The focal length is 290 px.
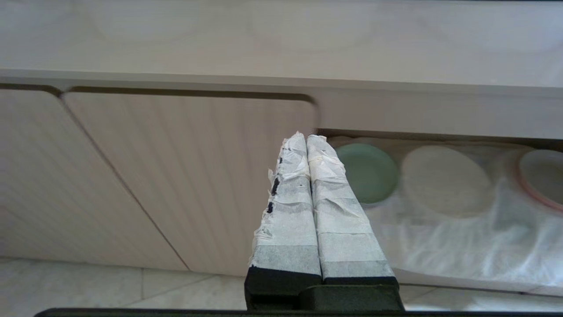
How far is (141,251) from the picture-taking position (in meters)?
0.934

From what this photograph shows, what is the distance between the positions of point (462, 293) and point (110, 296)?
4.349ft

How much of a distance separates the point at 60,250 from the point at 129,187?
0.650 metres

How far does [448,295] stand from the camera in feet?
3.489

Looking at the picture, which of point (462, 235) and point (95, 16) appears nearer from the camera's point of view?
point (95, 16)

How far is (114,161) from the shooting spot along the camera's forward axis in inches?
21.64

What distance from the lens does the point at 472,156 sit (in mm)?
865

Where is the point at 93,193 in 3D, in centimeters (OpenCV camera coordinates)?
(-44.0, 6.8, 65.6)

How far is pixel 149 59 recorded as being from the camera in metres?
0.419

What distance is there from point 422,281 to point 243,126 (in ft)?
3.175

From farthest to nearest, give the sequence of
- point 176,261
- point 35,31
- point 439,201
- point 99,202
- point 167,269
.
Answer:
point 167,269 → point 176,261 → point 439,201 → point 99,202 → point 35,31

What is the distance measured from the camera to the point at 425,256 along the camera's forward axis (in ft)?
2.608

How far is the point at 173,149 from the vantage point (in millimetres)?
510

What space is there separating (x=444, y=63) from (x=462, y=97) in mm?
57

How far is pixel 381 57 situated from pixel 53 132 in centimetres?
56.3

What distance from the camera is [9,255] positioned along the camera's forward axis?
1109 mm

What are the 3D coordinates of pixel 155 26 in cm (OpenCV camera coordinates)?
(-21.9, -23.7, 48.6)

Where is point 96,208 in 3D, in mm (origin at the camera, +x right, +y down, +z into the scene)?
(-473, 112, 716)

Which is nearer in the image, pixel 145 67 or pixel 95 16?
pixel 145 67

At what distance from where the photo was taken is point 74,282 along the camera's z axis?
1.095 meters

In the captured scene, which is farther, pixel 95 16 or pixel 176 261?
pixel 176 261

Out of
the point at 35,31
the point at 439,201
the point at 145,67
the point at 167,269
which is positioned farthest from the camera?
the point at 167,269

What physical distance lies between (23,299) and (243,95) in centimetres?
127.7
